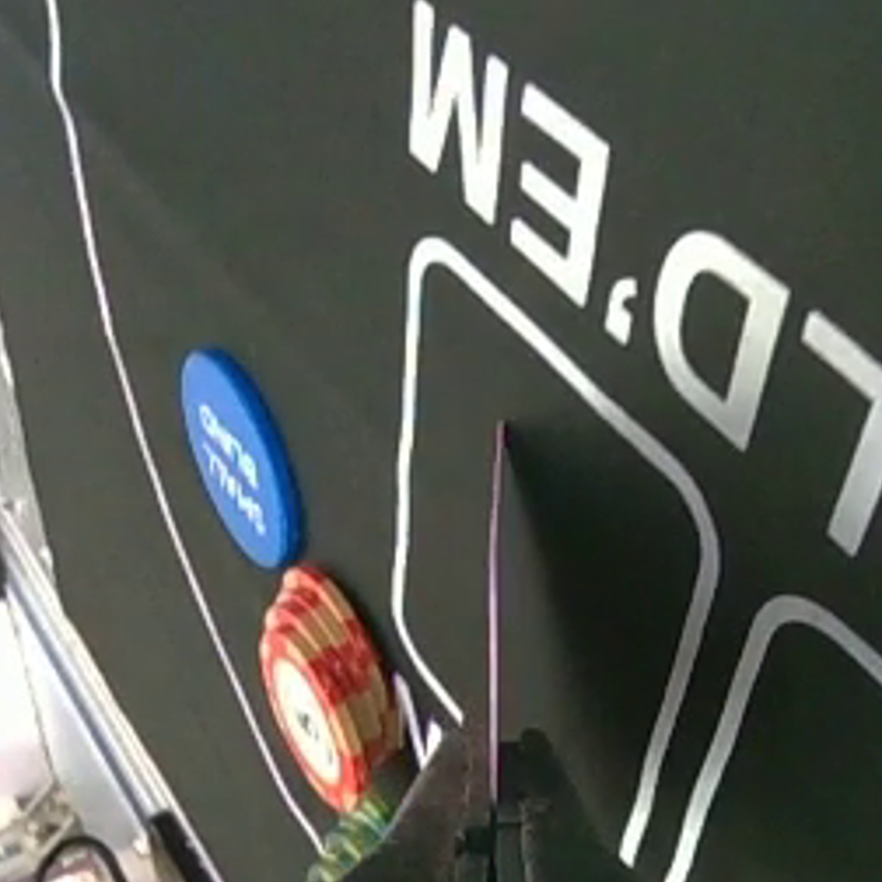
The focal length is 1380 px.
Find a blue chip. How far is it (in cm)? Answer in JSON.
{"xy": [236, 456], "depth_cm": 29.5}
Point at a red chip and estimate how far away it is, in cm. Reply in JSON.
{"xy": [330, 691], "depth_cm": 26.3}
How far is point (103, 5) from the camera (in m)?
0.275
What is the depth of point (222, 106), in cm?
24.2
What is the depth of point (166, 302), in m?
0.311
